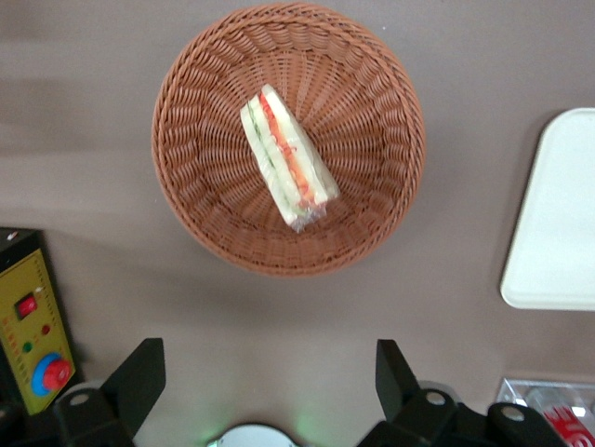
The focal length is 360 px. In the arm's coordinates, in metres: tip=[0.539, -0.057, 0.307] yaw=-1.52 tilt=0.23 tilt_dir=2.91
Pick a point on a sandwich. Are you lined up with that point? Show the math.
Sandwich: at (296, 176)
Where the gripper would land: (298, 211)
Offset right in the picture ≈ -0.003 m
Offset up in the picture ≈ 0.027 m
Picture right, in the arm's axes = (cos(yaw), sin(yaw)) = (cos(-1.52), sin(-1.52)) = (0.051, -0.999)
Picture up, in the arm's axes = (-sin(yaw), cos(yaw)) = (0.999, 0.051)
Move = offset right * picture right + offset up * picture up = -0.003 * (0.051, -0.999) + 0.027 * (0.999, 0.051) = (0.027, 0.004) m
Goal = tip + move = (0.539, -0.057) + (0.027, 0.004) = (0.566, -0.053) m
Length of the move = sqrt(0.027^2 + 0.004^2) = 0.027 m
Lined up (within 0.02 m)? 0.027 >= 0.02, so no
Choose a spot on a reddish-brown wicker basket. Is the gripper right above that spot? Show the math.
Reddish-brown wicker basket: at (344, 84)
Where the gripper would land: (298, 211)
Offset right in the picture ≈ 0.044 m
Offset up in the picture ≈ 0.106 m
Picture right, in the arm's axes = (cos(yaw), sin(yaw)) = (cos(-1.52), sin(-1.52)) = (0.051, -0.999)
Picture up, in the arm's axes = (-sin(yaw), cos(yaw)) = (0.999, 0.051)
Move = offset right * picture right + offset up * picture up = 0.044 * (0.051, -0.999) + 0.106 * (0.999, 0.051) = (0.108, -0.039) m
Goal = tip + move = (0.539, -0.057) + (0.108, -0.039) = (0.647, -0.096) m
Length of the move = sqrt(0.108^2 + (-0.039)^2) = 0.115 m
Lined up (within 0.02 m)? 0.115 >= 0.02, so no
